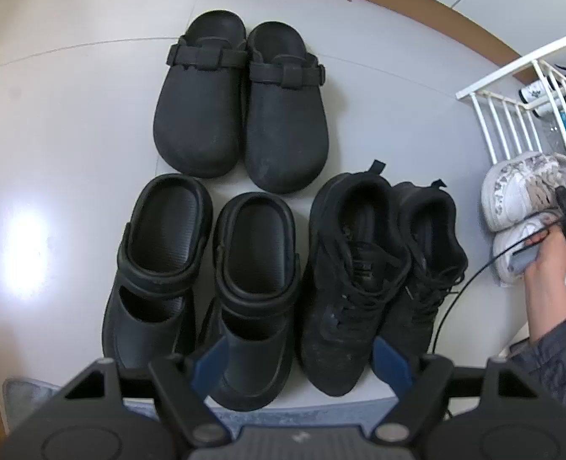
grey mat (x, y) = [286, 412]
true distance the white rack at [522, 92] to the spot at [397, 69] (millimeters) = 483
